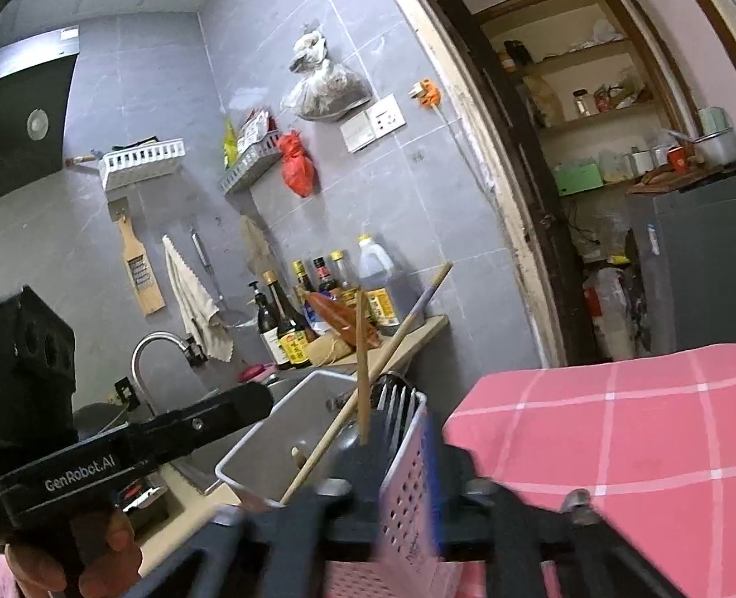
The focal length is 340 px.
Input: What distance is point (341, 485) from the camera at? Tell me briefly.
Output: About 0.080 meters.
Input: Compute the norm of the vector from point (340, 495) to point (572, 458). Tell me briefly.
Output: About 0.261 meters.
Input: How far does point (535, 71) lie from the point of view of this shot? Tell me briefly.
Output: Somewhere near 1.456 meters.
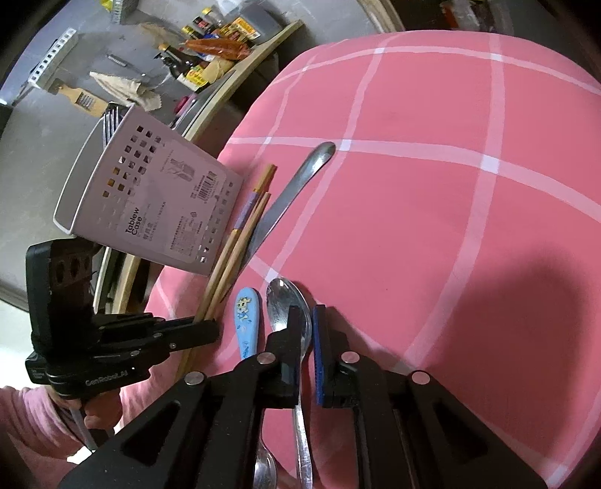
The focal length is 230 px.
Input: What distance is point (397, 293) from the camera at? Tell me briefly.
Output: About 0.099 meters.
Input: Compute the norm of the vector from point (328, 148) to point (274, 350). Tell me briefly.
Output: About 0.139 meters.
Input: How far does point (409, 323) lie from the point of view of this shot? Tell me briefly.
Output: Somewhere near 0.090 meters.
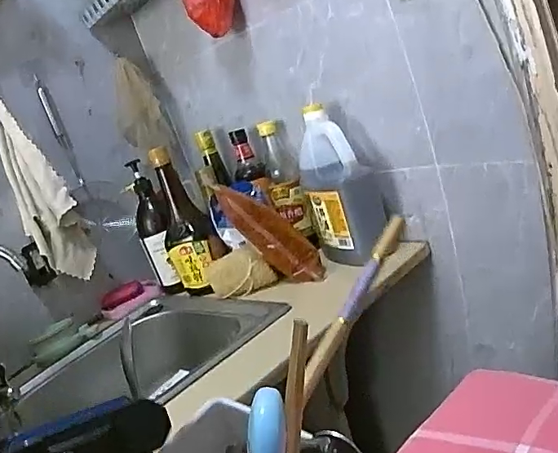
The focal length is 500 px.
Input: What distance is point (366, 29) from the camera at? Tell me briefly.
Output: About 0.702 meters.
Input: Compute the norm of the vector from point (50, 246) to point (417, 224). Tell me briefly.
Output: About 0.620 meters.
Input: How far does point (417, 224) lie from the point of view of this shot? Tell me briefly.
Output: Somewhere near 0.779 meters.
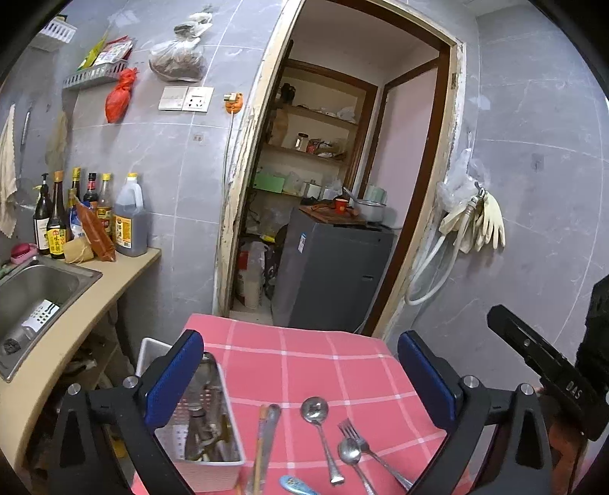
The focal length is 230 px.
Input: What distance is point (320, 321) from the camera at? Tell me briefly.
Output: About 1.352 meters.
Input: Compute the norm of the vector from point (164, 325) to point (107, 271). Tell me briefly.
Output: About 0.391 meters.
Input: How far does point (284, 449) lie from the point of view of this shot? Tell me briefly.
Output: Somewhere near 0.251 meters.
